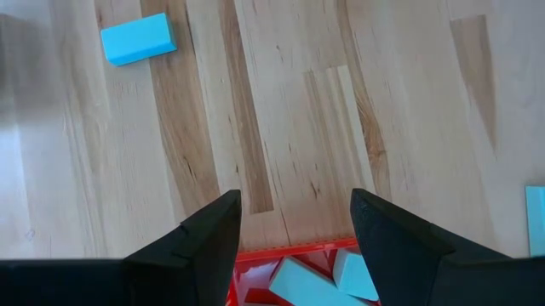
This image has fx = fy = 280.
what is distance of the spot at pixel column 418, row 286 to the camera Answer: around 2.6 in
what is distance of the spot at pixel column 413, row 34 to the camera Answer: around 9.5 in
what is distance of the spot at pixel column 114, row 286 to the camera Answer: around 1.4 in
